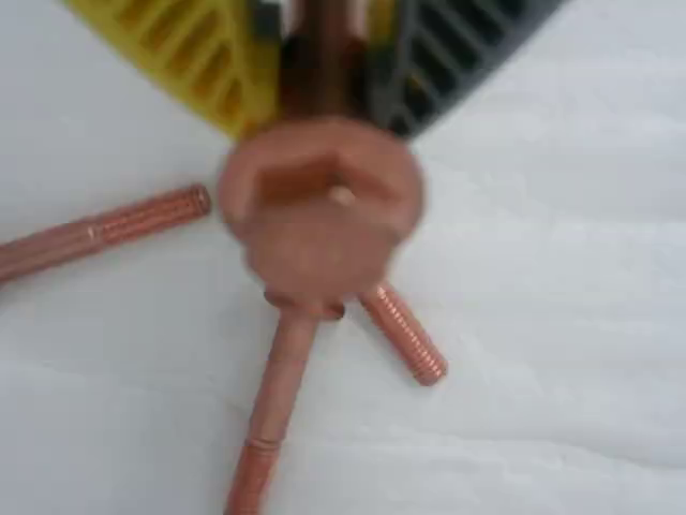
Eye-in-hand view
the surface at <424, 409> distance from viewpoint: 16.9 cm
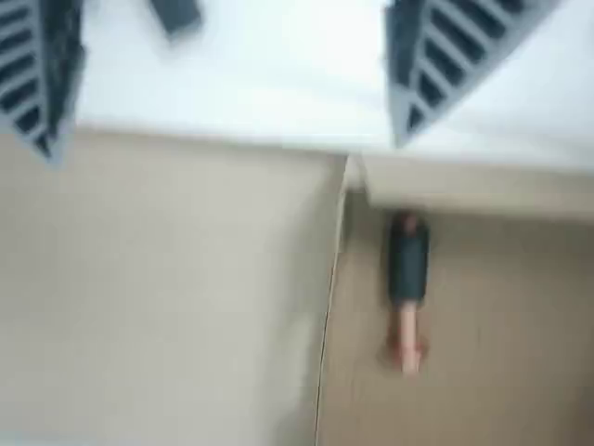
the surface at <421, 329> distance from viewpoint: 31.7 cm
